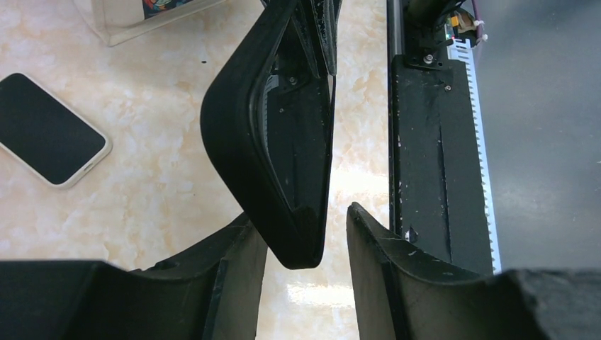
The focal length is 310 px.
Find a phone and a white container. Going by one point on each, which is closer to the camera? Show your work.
Phone: at (49, 137), depth: about 33.6 cm
White container: at (120, 19), depth: about 37.3 cm
Compare the depths: 33.6 < 37.3
Closer: phone
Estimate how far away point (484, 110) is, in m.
0.450
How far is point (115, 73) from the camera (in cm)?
38.6
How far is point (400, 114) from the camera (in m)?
0.428
